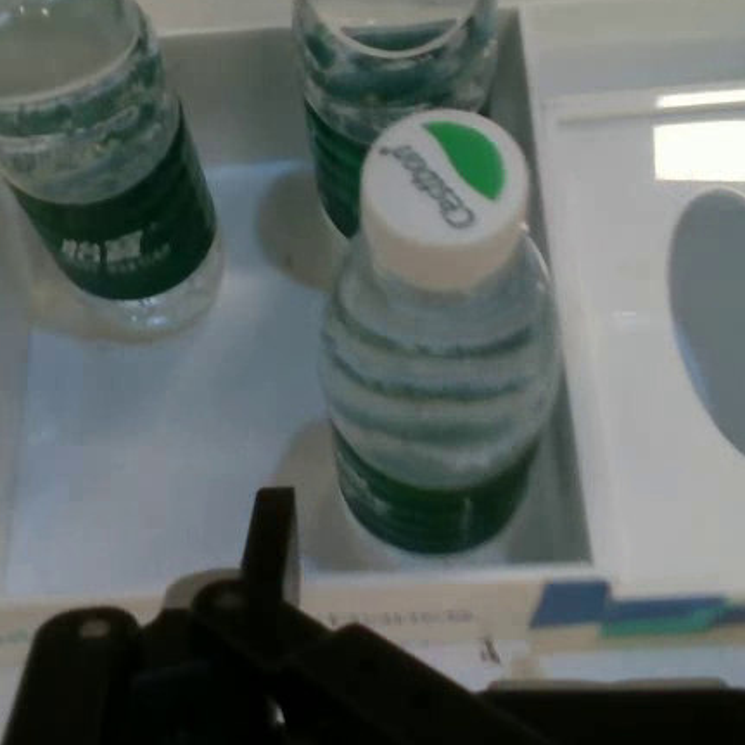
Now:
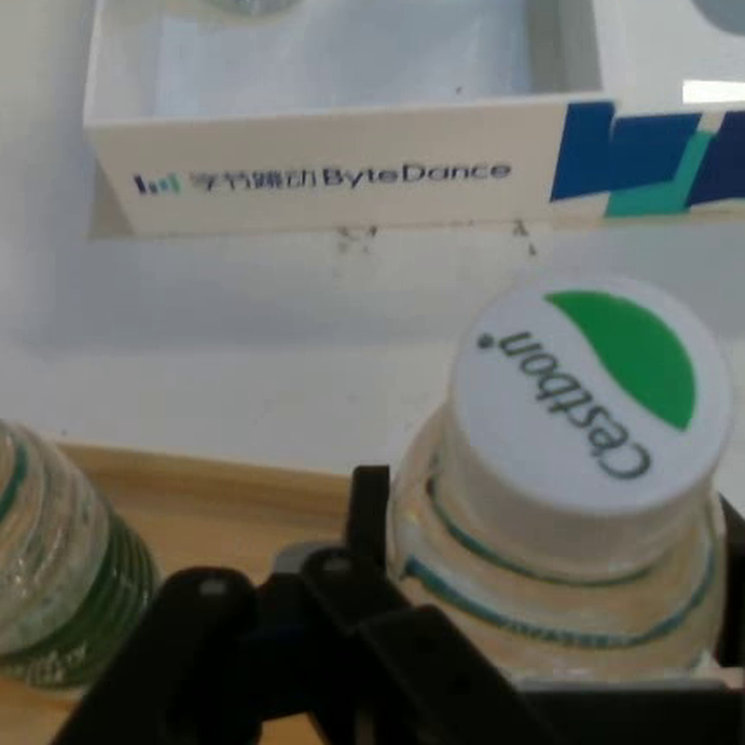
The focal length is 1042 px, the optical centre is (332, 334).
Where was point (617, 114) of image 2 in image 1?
[616, 591]
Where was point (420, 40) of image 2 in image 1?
hidden
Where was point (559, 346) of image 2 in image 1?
moved
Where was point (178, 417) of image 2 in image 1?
out of view
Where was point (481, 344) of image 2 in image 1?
moved
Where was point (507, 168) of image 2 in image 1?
[468, 615]
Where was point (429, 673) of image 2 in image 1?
on the gripper
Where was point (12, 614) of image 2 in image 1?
out of view
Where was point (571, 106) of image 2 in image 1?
[549, 583]
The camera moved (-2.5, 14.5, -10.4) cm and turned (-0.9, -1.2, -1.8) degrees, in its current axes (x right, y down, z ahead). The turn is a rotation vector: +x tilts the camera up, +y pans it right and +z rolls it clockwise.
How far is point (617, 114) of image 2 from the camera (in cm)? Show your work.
In image 1: (616, 591)
Lens distortion: small
With the camera's turn undone = (616, 591) rotated by (0.9, 1.2, 1.8) degrees = (630, 584)
Shift in y = 584 − 114 = 470 px
Pixels from centre = 584 − 334 = 250 px
Depth = (focal length × move down − pixels from centre × move ahead) / shift = (1042 × 14.5 − 250 × (-10.4)) / 470 = (15109 − (-2600)) / 470 = 17709 / 470 = 37.7 cm
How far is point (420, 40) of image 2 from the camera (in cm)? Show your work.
In image 1: hidden, so can't triangulate
Estimated depth ≈ 49.5 cm
